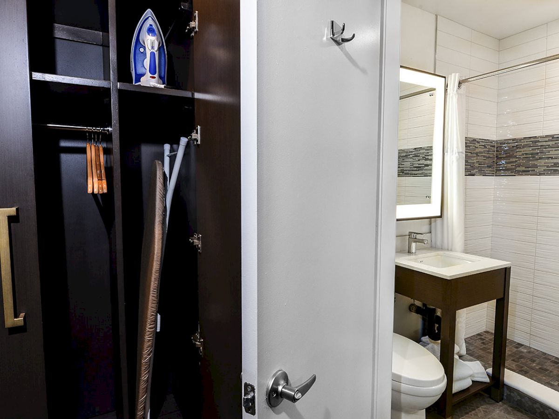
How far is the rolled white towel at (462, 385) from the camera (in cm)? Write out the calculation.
Endpoints: (452, 387), (472, 382)
Real span ≈ 12.2 cm
Apparent span = sqrt((472 - 452)^2 + (387 - 382)^2) = 21 px
Focal length ≈ 330 px
Depth = focal length * real span / apparent span = 330 * 12.2 / 21 = 191.7 cm
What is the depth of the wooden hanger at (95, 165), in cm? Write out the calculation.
Endpoints: (94, 142), (96, 193)
Real span ≈ 20.8 cm
Apparent span = sqrt((96 - 94)^2 + (193 - 142)^2) = 51 px
Depth = focal length * real span / apparent span = 330 * 20.8 / 51 = 134.6 cm
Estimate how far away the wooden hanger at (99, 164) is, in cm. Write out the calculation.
Endpoints: (98, 134), (99, 194)
Real span ≈ 24.4 cm
Apparent span = sqrt((99 - 98)^2 + (194 - 134)^2) = 60 px
Depth = focal length * real span / apparent span = 330 * 24.4 / 60 = 134.2 cm
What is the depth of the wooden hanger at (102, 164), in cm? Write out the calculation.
Endpoints: (100, 141), (104, 193)
Real span ≈ 21.3 cm
Apparent span = sqrt((104 - 100)^2 + (193 - 141)^2) = 52 px
Depth = focal length * real span / apparent span = 330 * 21.3 / 52 = 135.2 cm
